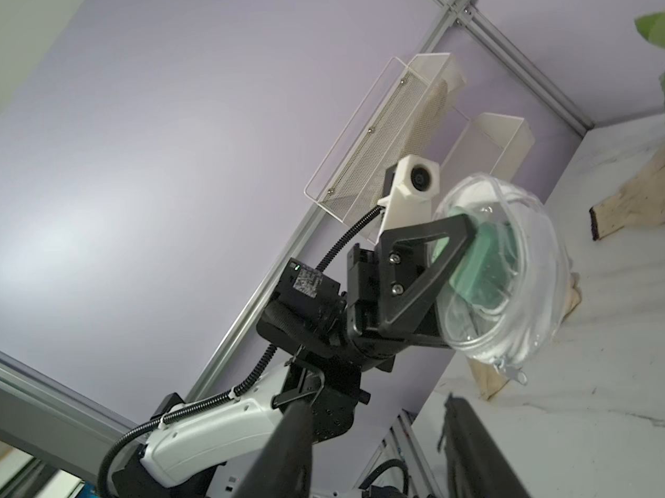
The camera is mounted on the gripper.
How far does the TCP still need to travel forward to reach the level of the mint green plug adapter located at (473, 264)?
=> 3.8in
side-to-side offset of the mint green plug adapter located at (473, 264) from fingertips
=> right: 2.0in
